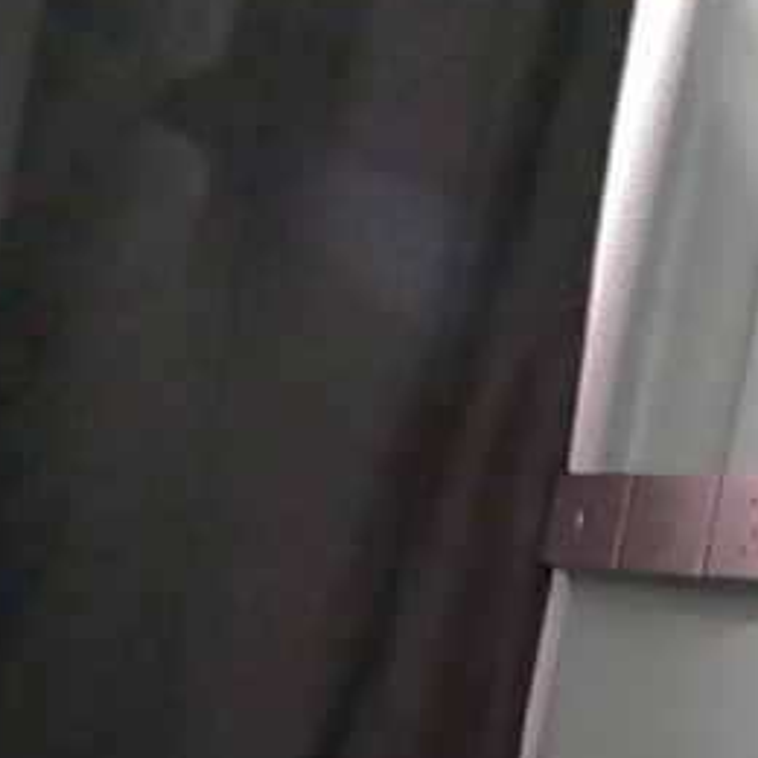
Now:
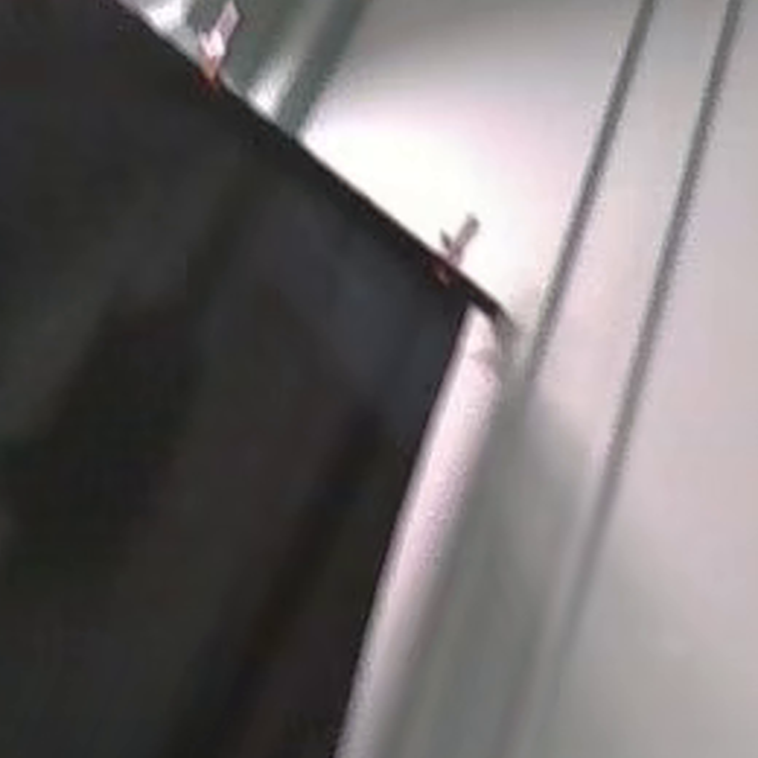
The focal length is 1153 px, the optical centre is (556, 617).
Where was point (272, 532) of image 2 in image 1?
[485, 151]
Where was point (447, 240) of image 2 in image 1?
out of view
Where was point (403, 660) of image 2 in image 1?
[630, 274]
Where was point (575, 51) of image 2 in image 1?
out of view
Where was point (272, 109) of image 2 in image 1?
out of view
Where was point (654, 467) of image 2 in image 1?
out of view
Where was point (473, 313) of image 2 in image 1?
out of view
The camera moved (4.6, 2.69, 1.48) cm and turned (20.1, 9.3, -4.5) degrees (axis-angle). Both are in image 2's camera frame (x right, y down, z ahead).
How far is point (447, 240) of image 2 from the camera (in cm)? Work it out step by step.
Same point in image 1: out of view, so can't triangulate
Depth by eye ≈ 131.9 cm
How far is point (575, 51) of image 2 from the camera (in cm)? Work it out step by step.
Same point in image 1: out of view, so can't triangulate
Depth by eye ≈ 149.8 cm
